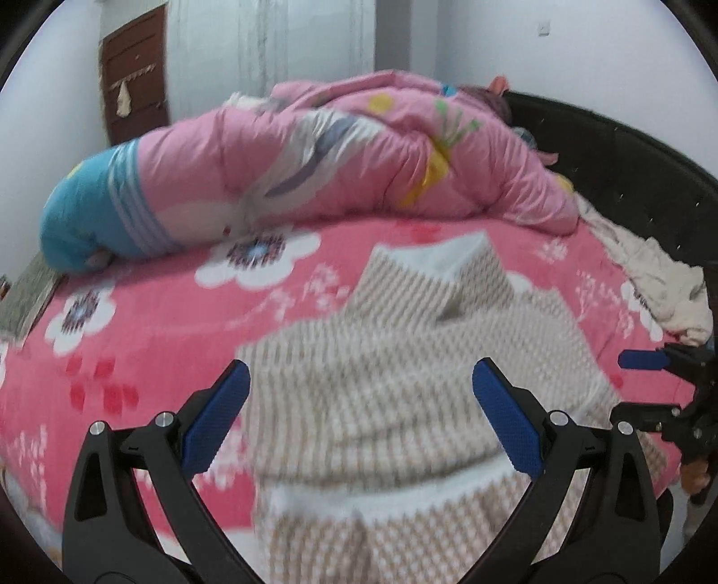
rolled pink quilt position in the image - <314, 162>
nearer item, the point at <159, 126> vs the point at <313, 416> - the point at <313, 416>
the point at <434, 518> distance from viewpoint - 16.0 centimetres
